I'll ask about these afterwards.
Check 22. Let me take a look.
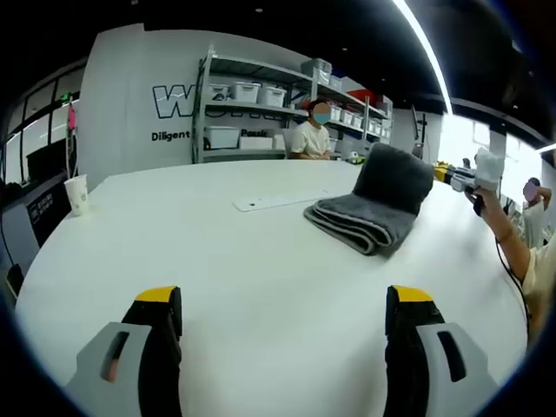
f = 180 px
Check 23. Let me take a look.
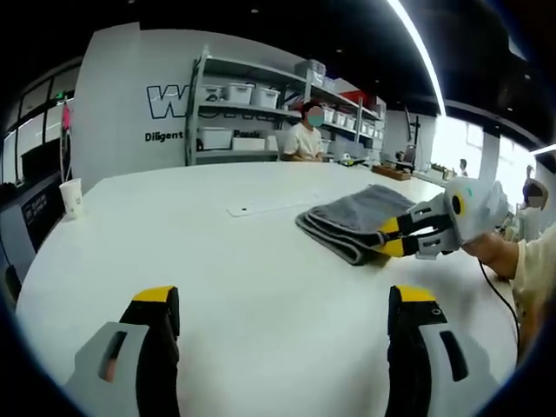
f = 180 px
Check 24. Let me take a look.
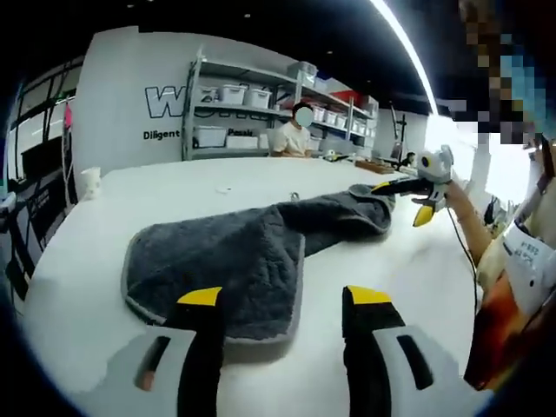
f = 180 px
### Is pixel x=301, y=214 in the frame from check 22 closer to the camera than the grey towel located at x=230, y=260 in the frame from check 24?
No

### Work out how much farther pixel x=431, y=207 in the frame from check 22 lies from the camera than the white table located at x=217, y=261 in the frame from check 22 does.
27.8 centimeters

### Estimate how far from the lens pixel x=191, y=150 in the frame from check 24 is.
182.7 centimeters

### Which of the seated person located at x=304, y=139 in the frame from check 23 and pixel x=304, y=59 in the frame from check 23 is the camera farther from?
Pixel x=304, y=59 in the frame from check 23

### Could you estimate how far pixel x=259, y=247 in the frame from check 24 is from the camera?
21.3 centimeters

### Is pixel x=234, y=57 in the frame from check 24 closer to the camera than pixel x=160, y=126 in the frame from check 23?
No

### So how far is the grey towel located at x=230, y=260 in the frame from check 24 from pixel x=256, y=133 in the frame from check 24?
302.0 centimeters

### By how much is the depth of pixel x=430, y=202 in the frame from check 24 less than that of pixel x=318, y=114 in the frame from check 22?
138.7 centimeters

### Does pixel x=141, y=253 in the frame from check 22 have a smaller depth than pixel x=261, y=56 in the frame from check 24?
Yes

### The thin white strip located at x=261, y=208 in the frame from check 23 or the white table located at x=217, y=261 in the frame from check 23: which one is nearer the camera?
The white table

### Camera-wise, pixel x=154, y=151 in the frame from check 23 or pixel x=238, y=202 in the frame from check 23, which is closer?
Pixel x=238, y=202 in the frame from check 23

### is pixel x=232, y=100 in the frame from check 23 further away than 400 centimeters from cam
No

